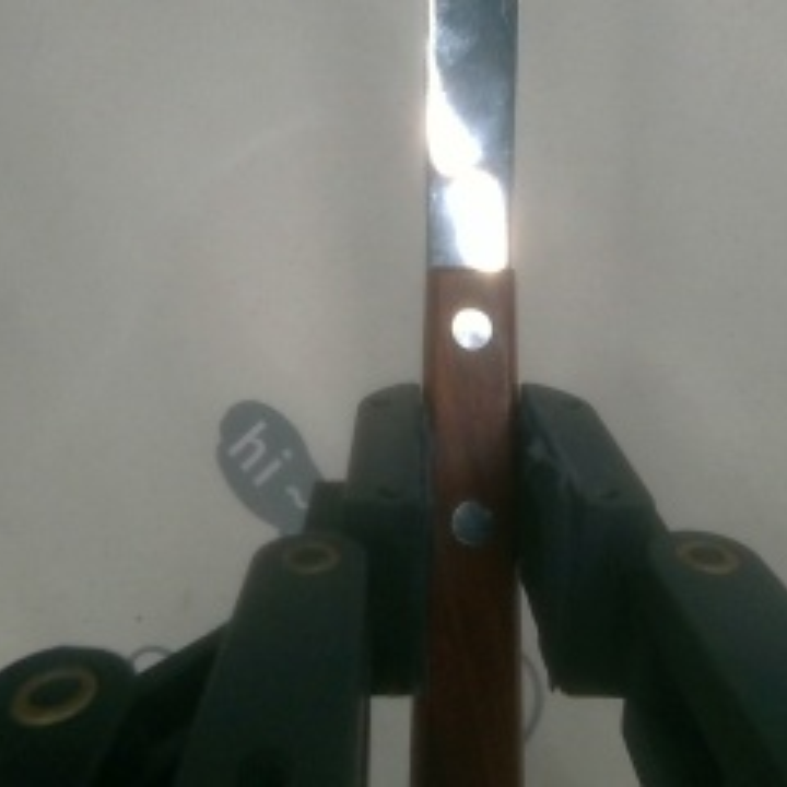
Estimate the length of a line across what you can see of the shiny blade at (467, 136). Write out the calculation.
True span ≈ 1.1 cm
Opposite edges: (427, 136), (513, 136)
Apparent span = 513 − 427 = 86 px
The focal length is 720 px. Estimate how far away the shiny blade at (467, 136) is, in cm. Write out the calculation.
Depth = focal length × true span / apparent span = 720 × 1.1 / 86 = 9.2 cm
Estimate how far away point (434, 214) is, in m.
0.092
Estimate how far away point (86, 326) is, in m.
0.169
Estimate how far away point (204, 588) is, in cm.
15.4
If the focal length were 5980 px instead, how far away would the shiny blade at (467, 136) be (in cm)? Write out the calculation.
Depth = focal length × true span / apparent span = 5980 × 1.1 / 86 = 76.5 cm
